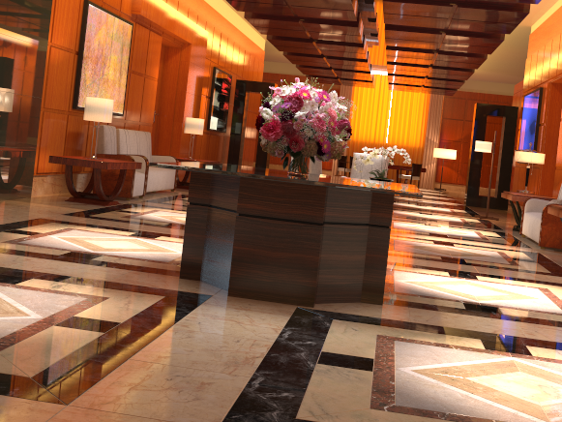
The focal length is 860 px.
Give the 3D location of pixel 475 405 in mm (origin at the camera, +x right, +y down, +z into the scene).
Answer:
(756, 751, 3420)

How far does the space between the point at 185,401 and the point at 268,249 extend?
83.8 inches

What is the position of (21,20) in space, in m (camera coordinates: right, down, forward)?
(-2.86, -2.09, 9.28)

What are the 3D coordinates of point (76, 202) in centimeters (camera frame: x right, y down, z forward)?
(-243, -10, 1021)

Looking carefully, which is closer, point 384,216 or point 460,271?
point 384,216

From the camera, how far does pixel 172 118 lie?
16.6 meters

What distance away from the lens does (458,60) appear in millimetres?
19036

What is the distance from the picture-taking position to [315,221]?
5.07 metres

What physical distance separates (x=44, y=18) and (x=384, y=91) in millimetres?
23378

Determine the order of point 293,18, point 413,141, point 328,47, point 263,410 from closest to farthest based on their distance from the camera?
point 263,410
point 293,18
point 328,47
point 413,141

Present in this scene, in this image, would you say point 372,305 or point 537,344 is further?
point 372,305

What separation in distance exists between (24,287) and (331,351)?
179 cm

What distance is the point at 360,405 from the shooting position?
3242 mm

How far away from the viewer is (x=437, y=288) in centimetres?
643

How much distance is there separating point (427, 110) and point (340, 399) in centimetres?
2957

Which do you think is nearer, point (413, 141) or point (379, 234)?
point (379, 234)

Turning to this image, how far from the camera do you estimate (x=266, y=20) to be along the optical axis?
1605cm

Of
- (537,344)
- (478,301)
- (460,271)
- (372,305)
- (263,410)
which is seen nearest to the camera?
(263,410)

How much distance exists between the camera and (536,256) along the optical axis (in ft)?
32.4

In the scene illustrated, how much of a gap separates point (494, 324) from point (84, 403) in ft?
9.88

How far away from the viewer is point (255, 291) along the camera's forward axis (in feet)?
16.9

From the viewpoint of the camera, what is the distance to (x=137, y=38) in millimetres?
13584

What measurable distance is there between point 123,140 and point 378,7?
803 centimetres
